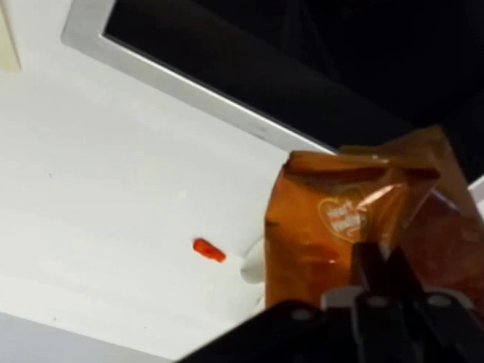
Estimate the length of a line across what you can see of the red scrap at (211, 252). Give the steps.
Physical size ≈ 3.1 cm
Endpoints: (193, 240), (223, 261)
Size in pixels = √((223 − 193)² + (261 − 240)²) = 37 px
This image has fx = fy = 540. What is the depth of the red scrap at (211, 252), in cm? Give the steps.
Distance from the camera = focal length × physical size ÷ size in pixels = 540 × 3.1 ÷ 37 = 45.2 cm
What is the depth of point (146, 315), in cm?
52.9
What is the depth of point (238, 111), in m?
0.331
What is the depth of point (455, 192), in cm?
16.9
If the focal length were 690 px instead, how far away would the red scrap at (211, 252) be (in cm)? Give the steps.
Distance from the camera = focal length × physical size ÷ size in pixels = 690 × 3.1 ÷ 37 = 57.8 cm
